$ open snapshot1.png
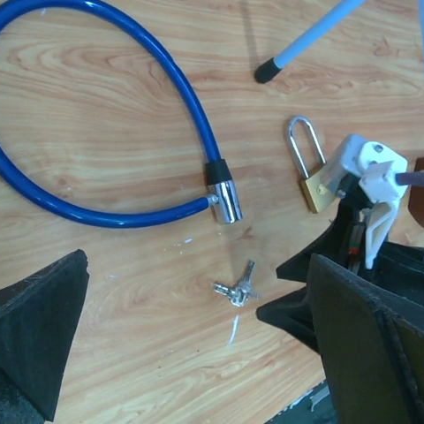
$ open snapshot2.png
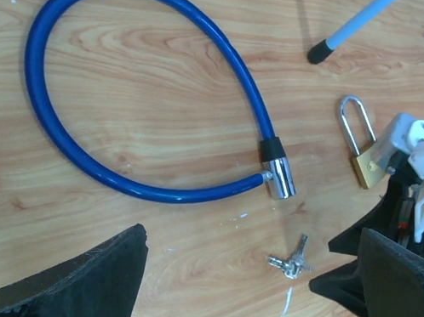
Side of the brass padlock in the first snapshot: right.
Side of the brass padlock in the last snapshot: right.
